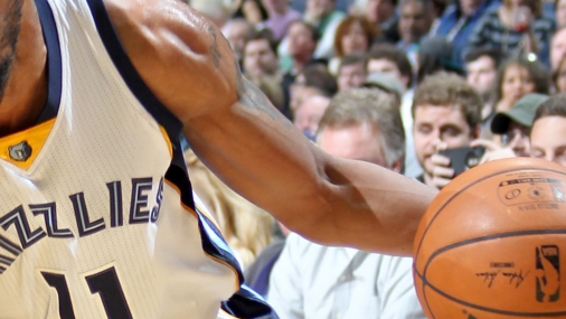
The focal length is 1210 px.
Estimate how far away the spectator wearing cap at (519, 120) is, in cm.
473.4
